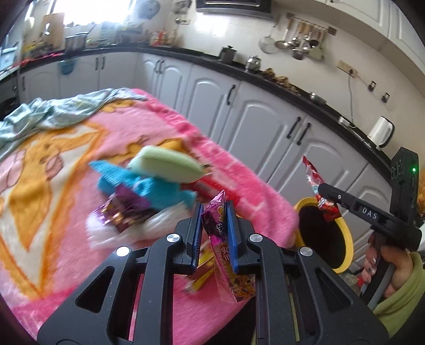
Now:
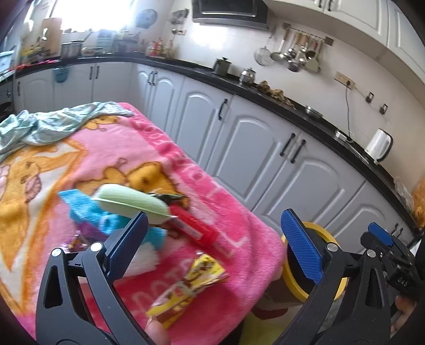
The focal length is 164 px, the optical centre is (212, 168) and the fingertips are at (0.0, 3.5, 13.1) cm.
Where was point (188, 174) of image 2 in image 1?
[207, 149]
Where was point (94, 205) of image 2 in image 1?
[126, 172]
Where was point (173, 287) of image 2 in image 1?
[205, 243]
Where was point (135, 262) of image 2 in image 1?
[170, 219]
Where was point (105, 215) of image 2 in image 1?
[138, 180]
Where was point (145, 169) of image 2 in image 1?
[167, 144]
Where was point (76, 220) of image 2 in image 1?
[106, 190]
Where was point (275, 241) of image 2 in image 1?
[288, 208]
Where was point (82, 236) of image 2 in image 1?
[116, 200]
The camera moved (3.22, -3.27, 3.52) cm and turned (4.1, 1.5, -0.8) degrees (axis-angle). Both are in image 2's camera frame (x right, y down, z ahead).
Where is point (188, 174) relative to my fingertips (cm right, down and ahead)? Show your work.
In image 1: (207, 149)
Lens distortion: small
Without the rotation = (207, 149) rotated by (-4.1, -1.5, 0.8) degrees = (203, 161)
Parallax in x = 203 - 188 = 15 px
Pixels from centre = 203 - 212 = -9 px
Depth = (focal length * move right - pixels from centre * move ahead) / parallax = (164 * 3.22 - (-9) * 3.52) / 15 = (528.08 - (-31.68)) / 15 = 559.76 / 15 = 37.3 cm
Right of the camera = (x - centre x) * depth / focal length = (188 - 212) * 37.3 / 164 = -5.5 cm
Down from the camera = (y - centre y) * depth / focal length = (174 - 168) * 37.3 / 164 = 1.4 cm
From the fingertips = (right, down, depth) - fingertips = (-5.5, 1.4, 37.3) - (0.0, 3.5, 13.1) = (-5.5, -2.1, 24.2) cm
Would closing now pinch that exact spot? no
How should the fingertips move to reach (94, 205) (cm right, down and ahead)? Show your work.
In image 1: (126, 172)
Lens distortion: too large to triangulate
Depth by eye ~ 19.1 cm
Right of the camera ~ -17.4 cm
Down from the camera ~ 5.4 cm
From the fingertips = (right, down, depth) - fingertips = (-17.4, 5.4, 19.1) - (0.0, 3.5, 13.1) = (-17.4, 1.9, 6.0) cm
Would closing now pinch that exact spot? no
